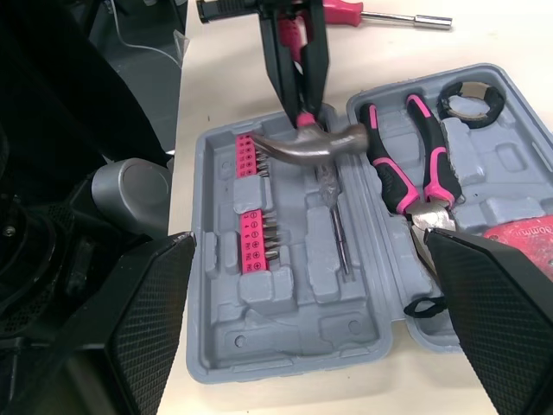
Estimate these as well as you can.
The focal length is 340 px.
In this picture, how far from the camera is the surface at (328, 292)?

Around 20.4 centimeters

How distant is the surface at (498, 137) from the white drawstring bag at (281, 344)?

White drawstring bag not visible

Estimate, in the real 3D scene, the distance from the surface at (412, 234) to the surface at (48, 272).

Around 28.1 centimeters

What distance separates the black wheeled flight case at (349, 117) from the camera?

Not in frame

